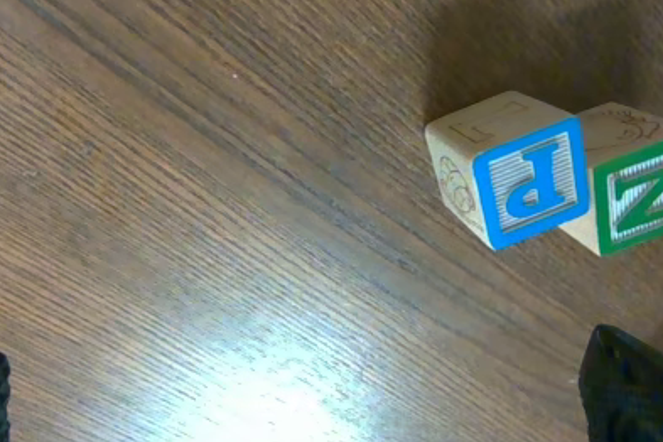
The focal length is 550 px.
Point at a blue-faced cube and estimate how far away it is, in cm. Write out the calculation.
Location: (506, 144)
Endpoints: (443, 193), (581, 140)
Span in pixels = sqrt((581 - 443)**2 + (193 - 140)**2) = 148 px
True span ~ 3.9 cm
Depth = focal length * true span / span in pixels = 550 * 3.9 / 148 = 14.5 cm
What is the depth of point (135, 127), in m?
0.152
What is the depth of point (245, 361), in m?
0.186
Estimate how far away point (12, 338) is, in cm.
17.0
